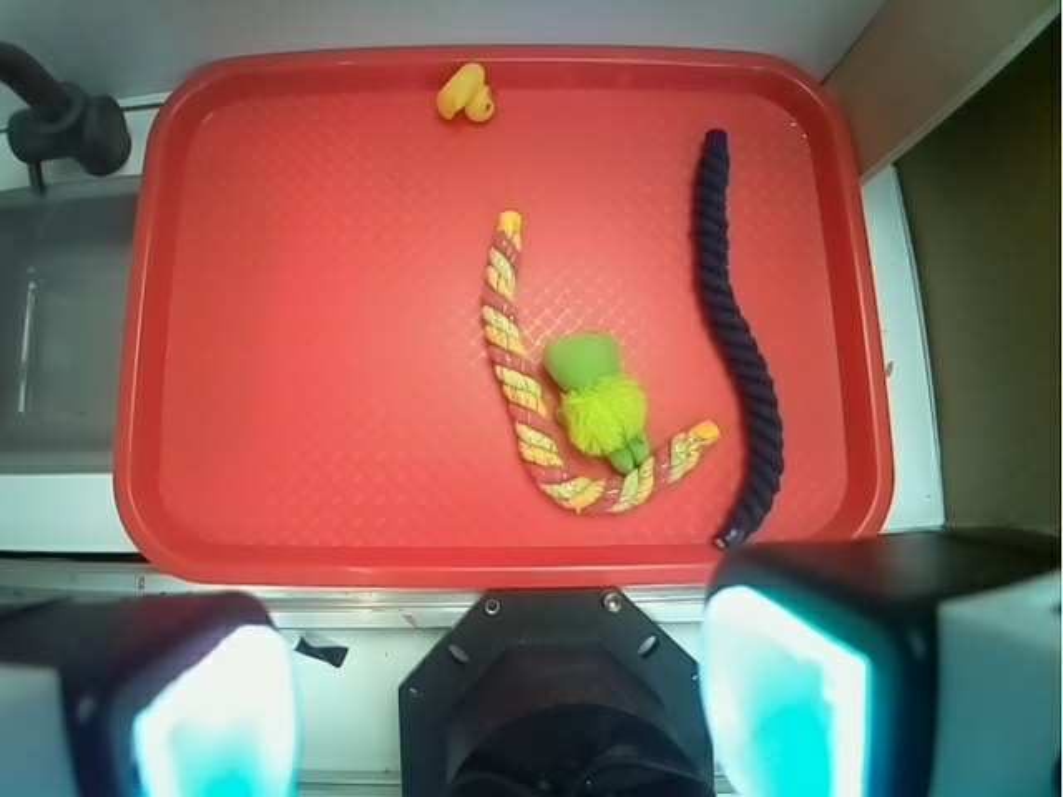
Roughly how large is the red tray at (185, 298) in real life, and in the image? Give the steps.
Real span ≈ 41.0 cm
Opposite edges: (127, 318), (876, 318)
Span in pixels = 876 - 127 = 749 px
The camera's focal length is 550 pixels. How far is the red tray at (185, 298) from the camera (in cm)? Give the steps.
Distance from the camera = focal length × real span / span in pixels = 550 × 41.0 / 749 = 30.1 cm
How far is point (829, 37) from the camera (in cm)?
29.4
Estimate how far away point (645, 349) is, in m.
0.299
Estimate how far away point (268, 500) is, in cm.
28.7
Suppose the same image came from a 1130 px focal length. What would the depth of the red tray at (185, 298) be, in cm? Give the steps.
Distance from the camera = focal length × real span / span in pixels = 1130 × 41.0 / 749 = 61.9 cm
